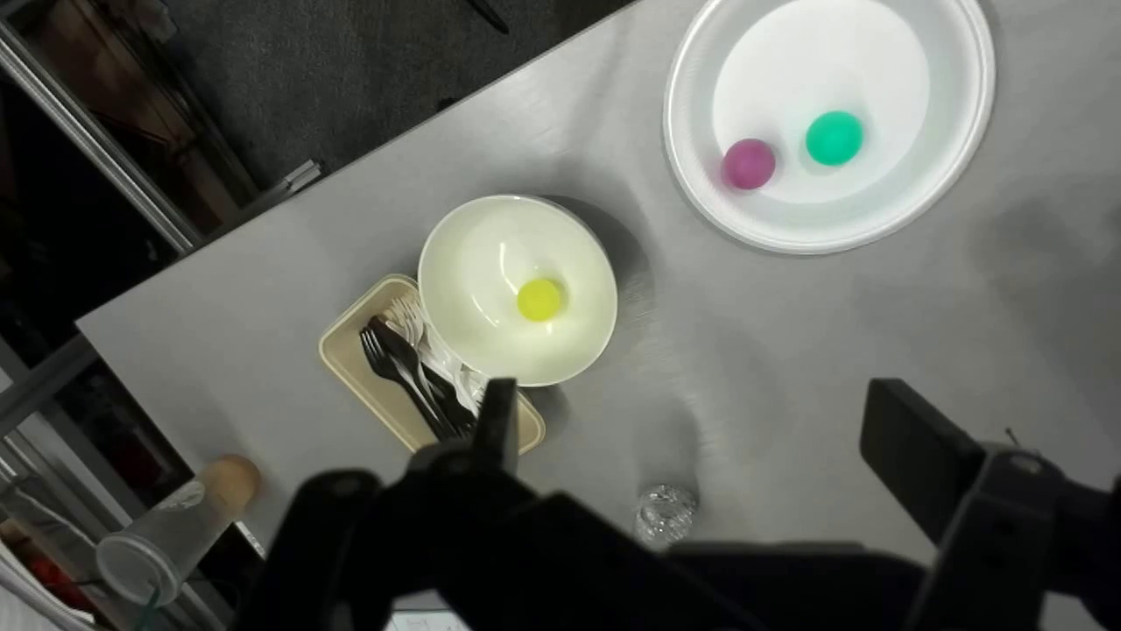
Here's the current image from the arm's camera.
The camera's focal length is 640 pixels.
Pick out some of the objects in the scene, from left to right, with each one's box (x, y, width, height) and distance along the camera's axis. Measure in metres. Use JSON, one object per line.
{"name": "clear plastic cup", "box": [96, 456, 164, 150], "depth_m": 0.674}
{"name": "beige tray", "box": [319, 274, 227, 180], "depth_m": 0.666}
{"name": "black plastic fork", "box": [359, 326, 96, 115], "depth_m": 0.680}
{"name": "white plastic fork", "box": [384, 295, 104, 120], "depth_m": 0.662}
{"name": "white bowl", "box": [418, 195, 199, 191], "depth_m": 0.594}
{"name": "yellow ball", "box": [518, 279, 44, 44], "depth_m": 0.584}
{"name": "white plate", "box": [664, 0, 332, 254], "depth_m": 0.466}
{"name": "purple ball", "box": [722, 138, 54, 52], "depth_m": 0.496}
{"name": "green ball", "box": [806, 111, 58, 56], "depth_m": 0.472}

